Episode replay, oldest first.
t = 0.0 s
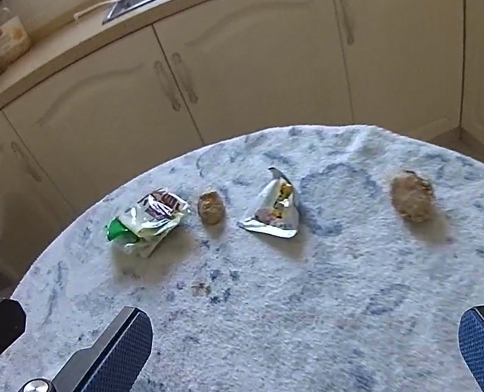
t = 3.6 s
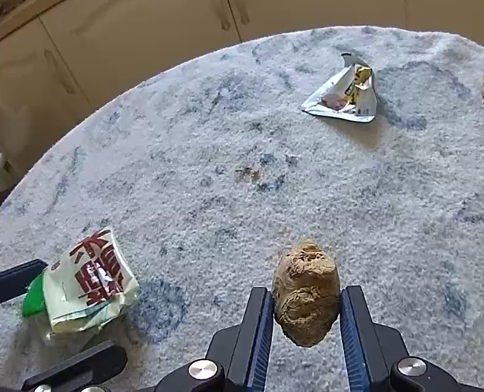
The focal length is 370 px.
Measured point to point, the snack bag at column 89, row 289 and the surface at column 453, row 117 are 8.6 in apart.
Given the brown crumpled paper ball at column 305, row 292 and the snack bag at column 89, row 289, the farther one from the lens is the snack bag.
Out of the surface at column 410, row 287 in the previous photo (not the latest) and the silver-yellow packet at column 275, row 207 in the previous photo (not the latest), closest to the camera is the surface at column 410, row 287 in the previous photo (not the latest).
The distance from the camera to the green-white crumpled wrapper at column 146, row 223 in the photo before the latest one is 12.2 in.
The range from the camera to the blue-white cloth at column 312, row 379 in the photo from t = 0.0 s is 7.7 in.
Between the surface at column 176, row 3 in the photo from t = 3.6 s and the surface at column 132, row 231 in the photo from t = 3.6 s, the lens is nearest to the surface at column 132, row 231 in the photo from t = 3.6 s.
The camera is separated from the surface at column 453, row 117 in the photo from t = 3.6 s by 7.7 in.
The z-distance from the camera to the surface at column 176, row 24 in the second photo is 29.6 in.
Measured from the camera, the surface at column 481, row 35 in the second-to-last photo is 32.1 in away.
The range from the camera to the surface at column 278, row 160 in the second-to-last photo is 13.5 in.
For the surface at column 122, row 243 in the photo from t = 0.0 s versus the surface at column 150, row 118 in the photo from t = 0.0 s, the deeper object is the surface at column 150, row 118 in the photo from t = 0.0 s.
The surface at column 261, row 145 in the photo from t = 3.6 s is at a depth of 9.0 in.
